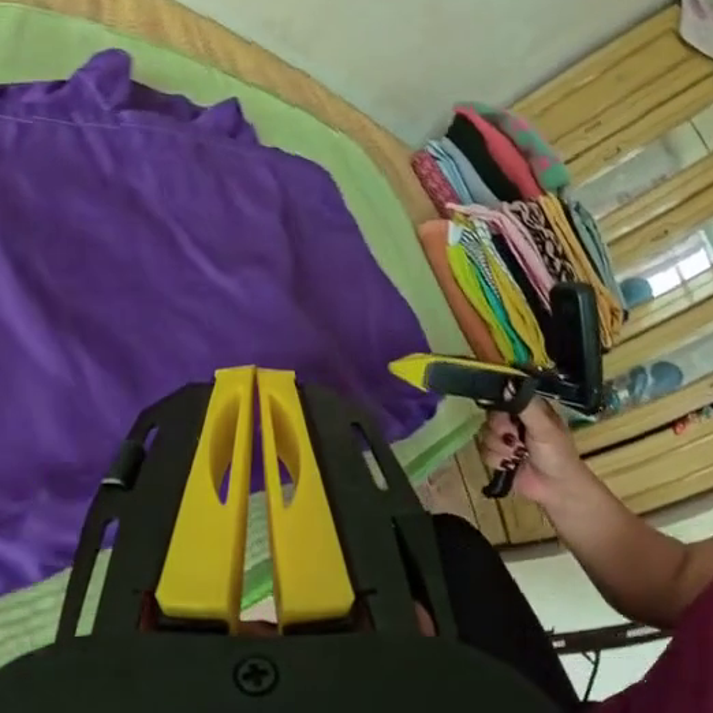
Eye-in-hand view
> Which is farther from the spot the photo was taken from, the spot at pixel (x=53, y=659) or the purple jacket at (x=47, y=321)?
the purple jacket at (x=47, y=321)
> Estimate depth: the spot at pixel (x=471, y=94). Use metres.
1.819 metres
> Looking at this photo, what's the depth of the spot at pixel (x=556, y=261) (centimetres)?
101.8 centimetres
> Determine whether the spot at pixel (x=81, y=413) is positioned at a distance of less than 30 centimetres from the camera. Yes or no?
yes
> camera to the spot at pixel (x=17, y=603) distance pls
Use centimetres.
14.8 centimetres
